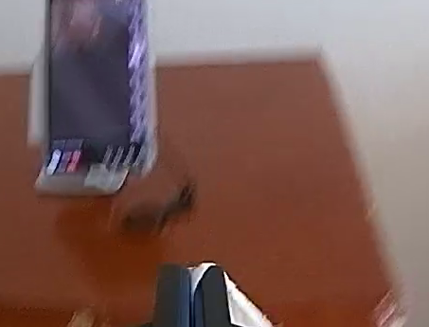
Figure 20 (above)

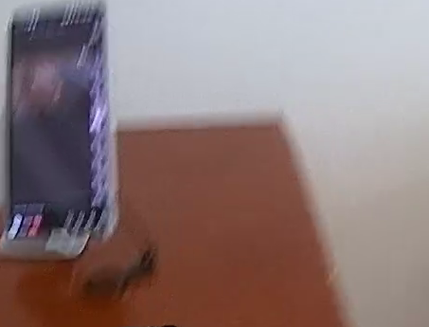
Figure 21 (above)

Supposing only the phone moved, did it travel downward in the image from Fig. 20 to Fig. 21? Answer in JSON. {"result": "yes"}
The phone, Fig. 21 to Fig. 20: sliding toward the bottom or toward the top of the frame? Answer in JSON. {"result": "toward the top"}
